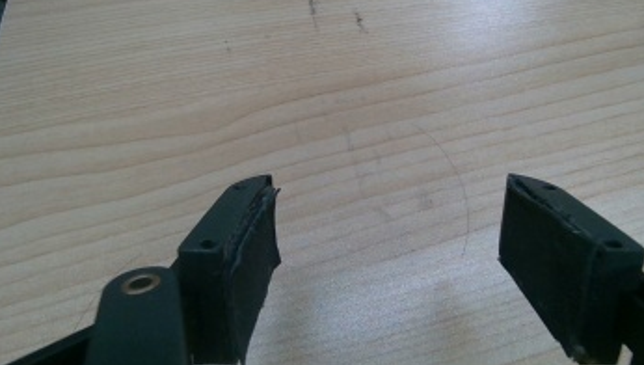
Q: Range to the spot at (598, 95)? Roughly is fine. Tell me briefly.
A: Around 0.17 m.
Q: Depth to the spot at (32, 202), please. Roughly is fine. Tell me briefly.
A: Somewhere near 0.16 m.
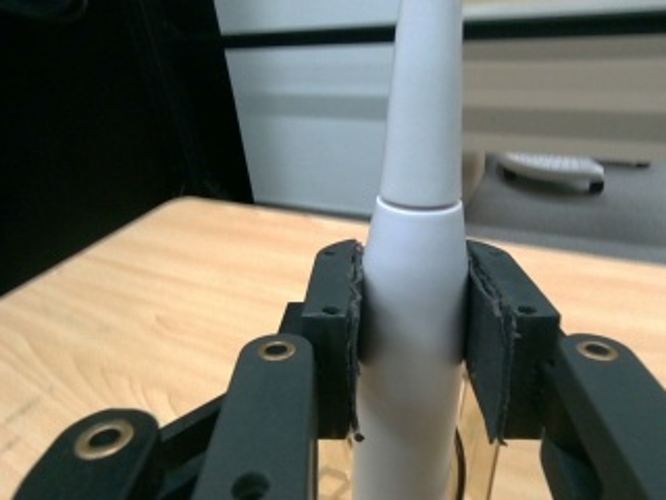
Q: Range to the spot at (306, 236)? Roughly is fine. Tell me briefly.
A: Around 0.44 m.
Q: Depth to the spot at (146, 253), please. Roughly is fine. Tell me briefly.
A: Somewhere near 0.46 m.
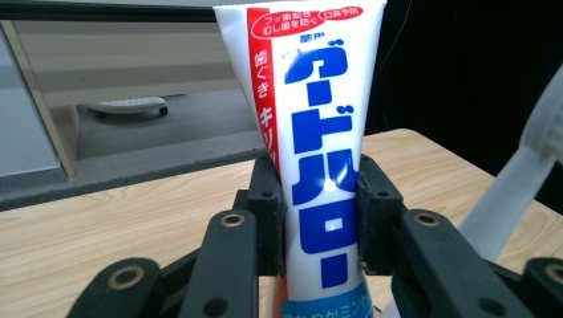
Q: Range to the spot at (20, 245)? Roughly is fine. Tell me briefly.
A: Around 0.26 m.
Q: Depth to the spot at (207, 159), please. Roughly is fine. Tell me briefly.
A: Somewhere near 1.37 m.
